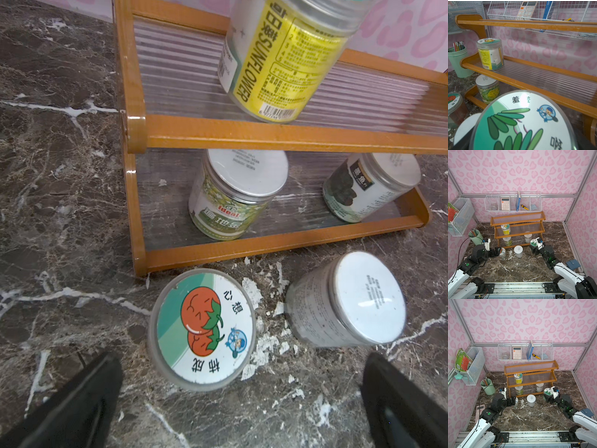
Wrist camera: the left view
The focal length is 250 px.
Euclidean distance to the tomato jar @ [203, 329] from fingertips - 10 cm
